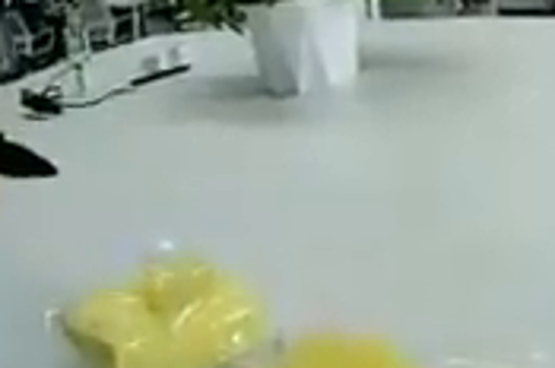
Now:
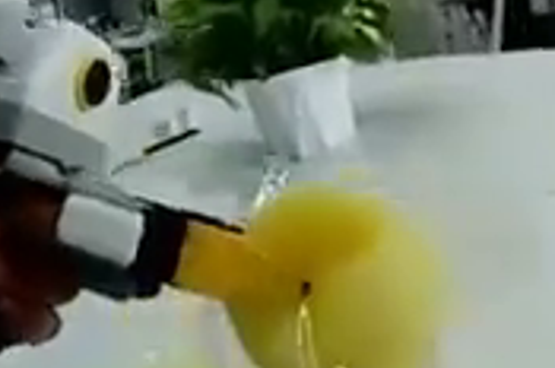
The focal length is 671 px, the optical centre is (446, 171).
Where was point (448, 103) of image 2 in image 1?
[454, 56]
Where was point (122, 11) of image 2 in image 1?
out of view
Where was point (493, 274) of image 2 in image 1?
[516, 204]
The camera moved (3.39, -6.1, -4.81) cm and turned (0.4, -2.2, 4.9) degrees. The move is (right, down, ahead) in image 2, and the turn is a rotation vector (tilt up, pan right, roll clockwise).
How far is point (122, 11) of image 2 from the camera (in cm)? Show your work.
Match in image 1: out of view, so can't triangulate
Depth: about 560.2 cm
